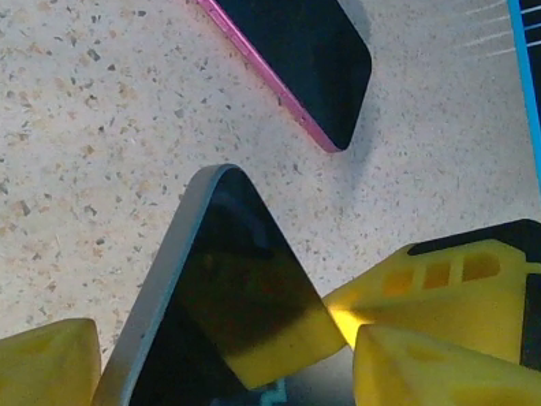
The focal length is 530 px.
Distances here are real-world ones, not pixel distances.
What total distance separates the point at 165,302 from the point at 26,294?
0.233 ft

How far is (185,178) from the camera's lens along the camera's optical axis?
0.20 m

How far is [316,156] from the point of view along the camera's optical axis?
26.4 centimetres

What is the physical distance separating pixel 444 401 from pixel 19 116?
0.440 ft

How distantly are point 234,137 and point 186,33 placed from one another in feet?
0.15

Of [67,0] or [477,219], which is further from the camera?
[477,219]

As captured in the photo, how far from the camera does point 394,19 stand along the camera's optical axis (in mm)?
341

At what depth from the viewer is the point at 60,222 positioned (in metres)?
0.16

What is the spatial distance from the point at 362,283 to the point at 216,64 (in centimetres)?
10.5

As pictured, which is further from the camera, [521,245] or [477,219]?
[477,219]

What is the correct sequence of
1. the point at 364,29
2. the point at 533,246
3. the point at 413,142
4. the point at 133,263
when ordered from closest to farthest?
the point at 533,246, the point at 133,263, the point at 364,29, the point at 413,142

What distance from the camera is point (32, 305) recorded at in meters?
0.15

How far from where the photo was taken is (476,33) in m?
0.46

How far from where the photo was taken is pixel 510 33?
531 millimetres

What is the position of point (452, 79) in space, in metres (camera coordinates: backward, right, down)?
(-0.408, 0.136, -0.093)

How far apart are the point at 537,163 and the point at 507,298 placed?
48.4 cm

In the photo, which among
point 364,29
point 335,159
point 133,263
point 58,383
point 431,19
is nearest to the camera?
point 58,383

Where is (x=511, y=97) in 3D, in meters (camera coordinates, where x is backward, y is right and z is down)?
(-0.515, 0.226, -0.100)

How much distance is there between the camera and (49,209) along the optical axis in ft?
0.51

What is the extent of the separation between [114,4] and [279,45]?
0.08 meters

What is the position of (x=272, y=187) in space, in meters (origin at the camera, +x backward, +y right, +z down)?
(-0.238, 0.000, -0.007)

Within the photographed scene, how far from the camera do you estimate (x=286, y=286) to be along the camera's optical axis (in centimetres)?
14.6
